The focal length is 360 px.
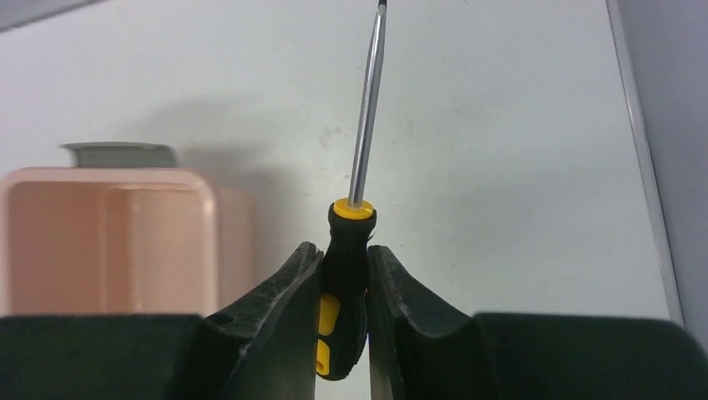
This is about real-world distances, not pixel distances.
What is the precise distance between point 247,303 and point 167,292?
0.457 metres

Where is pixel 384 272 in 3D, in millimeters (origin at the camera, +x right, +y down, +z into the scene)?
(9, 20, 101)

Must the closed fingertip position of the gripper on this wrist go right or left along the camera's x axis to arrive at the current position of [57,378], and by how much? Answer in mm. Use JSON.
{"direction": "left", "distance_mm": 21}

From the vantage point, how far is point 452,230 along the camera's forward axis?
1.394 feet

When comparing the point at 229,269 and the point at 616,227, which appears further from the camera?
the point at 616,227

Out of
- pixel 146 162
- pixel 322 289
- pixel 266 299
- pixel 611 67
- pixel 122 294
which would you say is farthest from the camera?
pixel 122 294

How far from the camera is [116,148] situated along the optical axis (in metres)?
0.324

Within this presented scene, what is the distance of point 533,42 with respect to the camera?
1.315 ft

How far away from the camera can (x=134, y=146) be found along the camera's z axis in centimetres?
32.3

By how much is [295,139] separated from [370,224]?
1.085 feet

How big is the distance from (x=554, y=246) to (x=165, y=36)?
0.536 meters

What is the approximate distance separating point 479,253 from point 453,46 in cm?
24.1

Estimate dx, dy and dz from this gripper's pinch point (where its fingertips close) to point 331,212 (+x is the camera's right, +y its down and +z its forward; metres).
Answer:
(-0.004, -0.014, -0.019)

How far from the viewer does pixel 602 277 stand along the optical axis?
1.340 ft

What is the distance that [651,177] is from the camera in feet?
1.296

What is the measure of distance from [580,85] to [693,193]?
0.519ft

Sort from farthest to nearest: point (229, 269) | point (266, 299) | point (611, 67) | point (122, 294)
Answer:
point (122, 294)
point (611, 67)
point (229, 269)
point (266, 299)

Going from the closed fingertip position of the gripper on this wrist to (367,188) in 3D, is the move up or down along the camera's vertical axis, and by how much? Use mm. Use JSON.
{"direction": "up", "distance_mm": 31}

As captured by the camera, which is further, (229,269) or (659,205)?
(659,205)

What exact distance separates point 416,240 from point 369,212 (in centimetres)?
31.3

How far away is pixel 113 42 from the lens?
461 mm

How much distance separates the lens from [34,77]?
18.73 inches

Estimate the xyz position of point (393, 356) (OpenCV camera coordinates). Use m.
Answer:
(0.008, 0.031, 0.072)

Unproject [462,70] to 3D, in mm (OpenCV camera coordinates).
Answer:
(127, -148, 412)

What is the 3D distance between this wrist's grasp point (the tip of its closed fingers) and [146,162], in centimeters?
25.9

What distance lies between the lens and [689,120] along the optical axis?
1.148 ft

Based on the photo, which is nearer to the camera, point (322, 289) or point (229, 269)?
point (322, 289)
